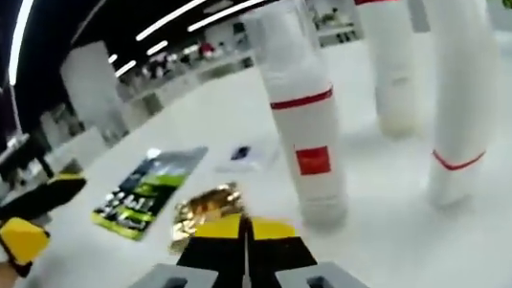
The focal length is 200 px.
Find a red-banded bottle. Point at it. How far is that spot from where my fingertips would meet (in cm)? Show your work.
Where the fingertips would meet: at (264, 210), depth ~ 12.8 cm
Red-banded bottle: at (301, 124), depth ~ 8.3 cm
Forward = object depth - fingertip depth = 8.3 - 12.8 = -4.5 cm
Right of the fingertips ~ 1.1 cm
Down from the fingertips ~ -5.7 cm
Total distance = sqrt(forward**2 + right**2 + down**2) = sqrt((-4.5)**2 + 1.1**2 + (-5.7)**2) = 7.3 cm
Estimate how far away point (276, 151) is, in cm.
21.5
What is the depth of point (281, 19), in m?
0.070
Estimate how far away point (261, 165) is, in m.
0.201
